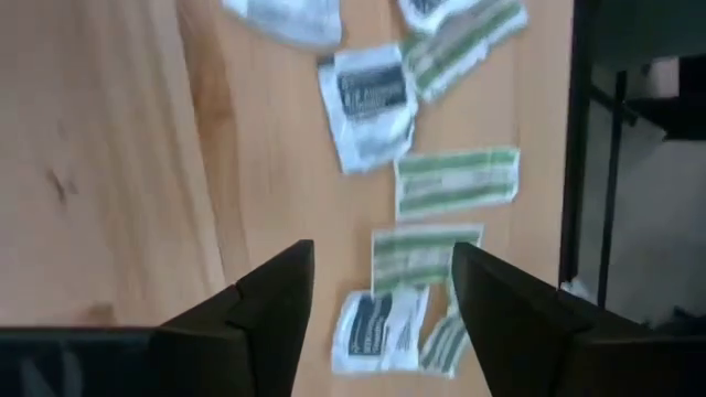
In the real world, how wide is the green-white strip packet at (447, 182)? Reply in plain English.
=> The breadth of the green-white strip packet at (447, 182) is about 3.4 cm.
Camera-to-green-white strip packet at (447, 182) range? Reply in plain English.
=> The green-white strip packet at (447, 182) is at a depth of 20.3 cm.
